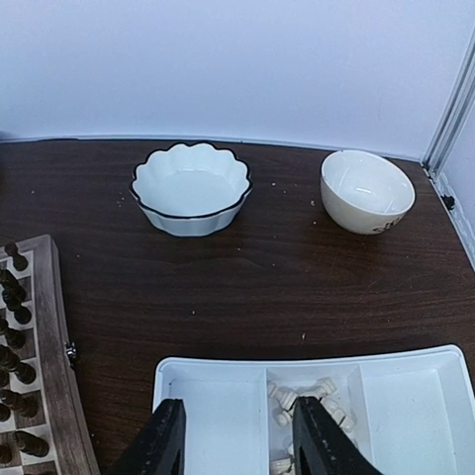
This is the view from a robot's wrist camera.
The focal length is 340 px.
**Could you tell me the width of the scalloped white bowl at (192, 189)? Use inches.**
roughly 5.3 in

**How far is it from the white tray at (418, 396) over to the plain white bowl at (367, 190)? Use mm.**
259 mm

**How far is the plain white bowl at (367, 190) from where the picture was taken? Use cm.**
Maybe 41.2 cm.

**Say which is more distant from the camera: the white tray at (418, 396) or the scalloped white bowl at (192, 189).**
I'd go with the scalloped white bowl.

